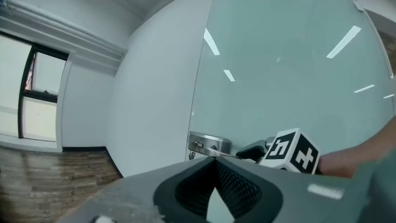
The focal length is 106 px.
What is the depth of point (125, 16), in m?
1.548
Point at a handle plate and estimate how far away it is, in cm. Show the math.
Pixel: (208, 145)
Opposite edges: (188, 140), (231, 149)
Span in pixels = √((231 - 188)² + (149 - 140)²) = 44 px
Actual span ≈ 16.2 cm
Distance = focal length · actual span / span in pixels = 106 · 16.2 / 44 = 39.0 cm
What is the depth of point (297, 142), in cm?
13.2
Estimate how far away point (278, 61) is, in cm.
33.5
